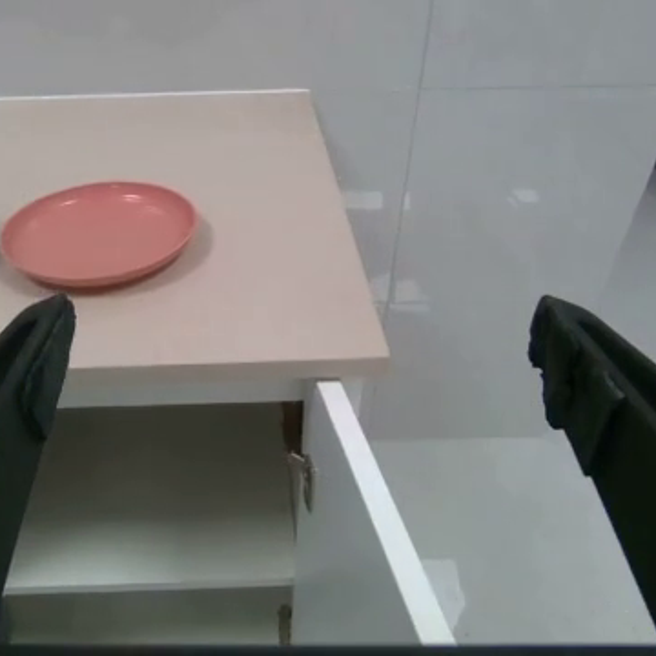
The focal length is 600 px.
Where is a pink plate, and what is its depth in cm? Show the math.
Position in the image: (95, 235)
Edges: (2, 235), (192, 235)
Size in pixels = 192 - 2 = 190 px
True size ≈ 16.4 cm
Depth = focal length * true size / size in pixels = 600 * 16.4 / 190 = 51.8 cm
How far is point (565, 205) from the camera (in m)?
1.012
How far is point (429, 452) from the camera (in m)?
1.259
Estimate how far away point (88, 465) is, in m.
0.774
